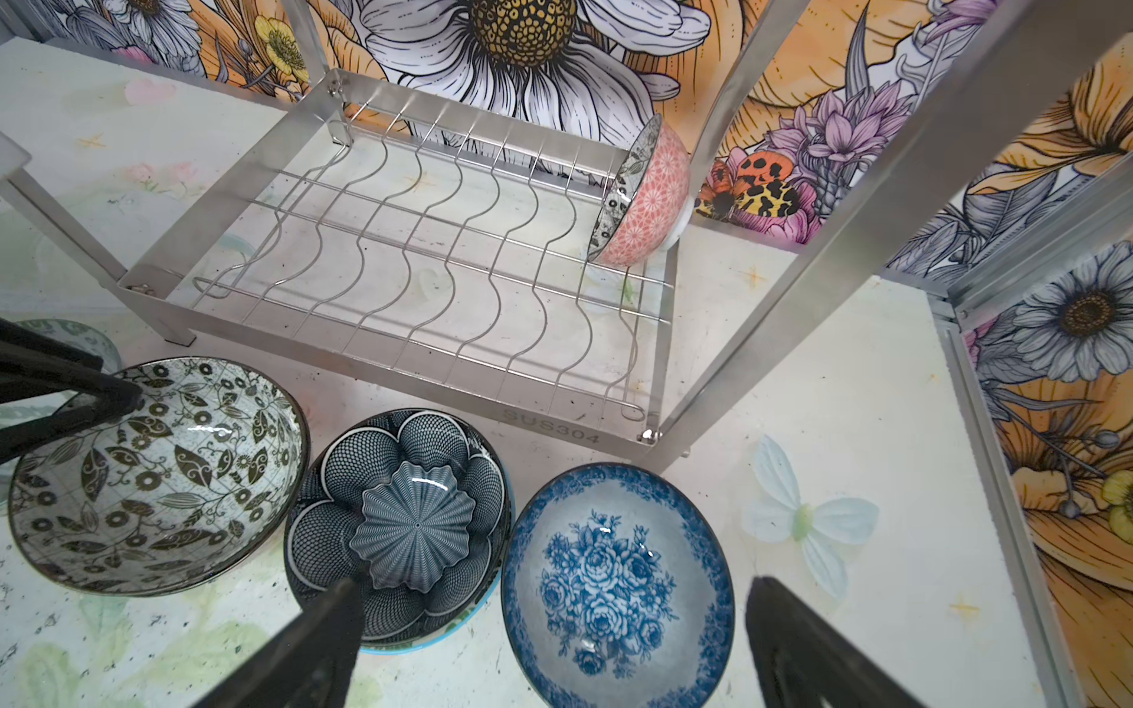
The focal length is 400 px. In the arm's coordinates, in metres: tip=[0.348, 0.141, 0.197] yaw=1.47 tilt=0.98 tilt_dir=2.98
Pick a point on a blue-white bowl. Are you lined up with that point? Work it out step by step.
Blue-white bowl: pixel (618, 552)
Going straight down, the gripper lands at: (526, 609)
Error right in the image ≈ 0.058 m
Error up in the image ≈ 0.029 m
Image right, in the arm's axes = (cos(yaw), sin(yaw)) = (cos(1.47), sin(1.47)) = (0.101, 0.995)
Image up, in the arm's axes = (-sin(yaw), cos(yaw)) = (-0.995, 0.101)
Move = error right × image right + error up × image up = 0.058 × (0.101, 0.995) + 0.029 × (-0.995, 0.101) = (-0.023, 0.061) m
Target = tip + move = (0.348, 0.141) + (-0.023, 0.061) = (0.325, 0.202) m
Length of the move = √((-0.023)² + 0.061²) = 0.065 m
Lined up (within 0.02 m)? 0.065 ≥ 0.02, so no
